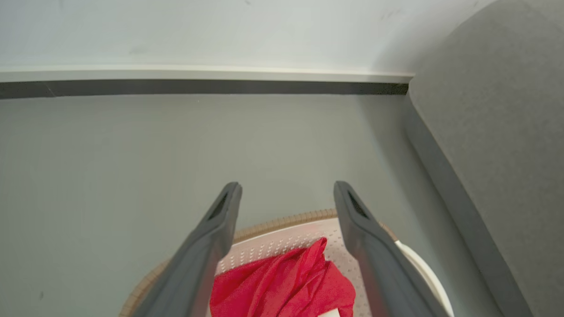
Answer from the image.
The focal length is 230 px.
camera to the spot at (221, 215) distance pls
Answer in a sentence. Answer: The estimated depth of the spot at (221, 215) from the camera is 8.2 centimetres.
Need the farther of the spot at (291, 271) and the spot at (204, 99) from the camera. Answer in a sentence. Answer: Given the spot at (291, 271) and the spot at (204, 99), the farther one from the lens is the spot at (204, 99).
The spot at (410, 224) vs the spot at (305, 223): is the first one nearer the camera? Write 1 for yes and 0 for no. Answer: 0
i need the depth for the spot at (447, 195)
Answer in a sentence. Answer: Along the camera's viewing axis, the spot at (447, 195) is 43.1 centimetres out.
From the camera, how far is the spot at (229, 19)? Answer in a sentence. Answer: Measured from the camera, the spot at (229, 19) is 41.3 centimetres away.
Please estimate how far the spot at (410, 224) lies from the spot at (229, 19). Answer in a sentence. Answer: The spot at (410, 224) and the spot at (229, 19) sit about 51.8 centimetres from each other.
Estimate how far the spot at (305, 223) lies from the spot at (221, 215) in the physical scene. Answer in a sentence. Answer: The spot at (221, 215) and the spot at (305, 223) are 19.6 centimetres apart.
